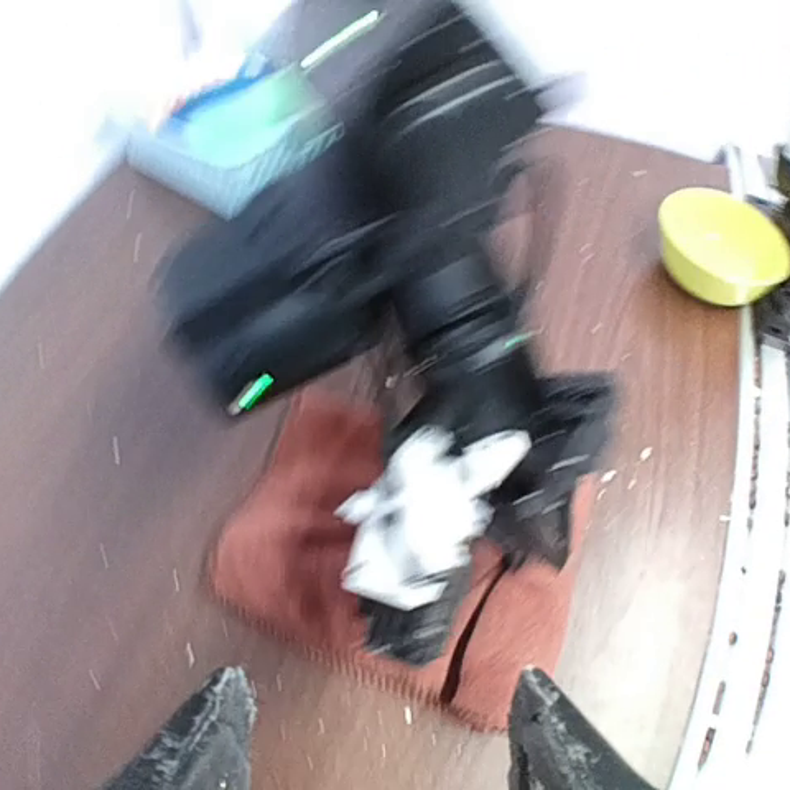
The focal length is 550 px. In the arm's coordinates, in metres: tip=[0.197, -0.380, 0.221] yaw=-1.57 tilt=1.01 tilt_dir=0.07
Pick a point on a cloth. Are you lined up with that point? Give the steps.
Cloth: at (278, 558)
Going straight down, the gripper lands at: (421, 722)
Error right in the image ≈ -0.083 m
Error up in the image ≈ 0.096 m
Image right, in the arm's axes = (cos(yaw), sin(yaw)) = (cos(-1.57), sin(-1.57)) = (0.001, -1.000)
Image up, in the arm's axes = (-sin(yaw), cos(yaw)) = (1.000, 0.001)
Move = error right · image right + error up · image up = -0.083 · (0.001, -1.000) + 0.096 · (1.000, 0.001) = (0.096, 0.083) m
Target = tip + move = (0.197, -0.380) + (0.096, 0.083) = (0.293, -0.297) m
Length of the move = √(0.096² + 0.083²) = 0.127 m
Lined up (within 0.02 m)? 0.127 ≥ 0.02, so no
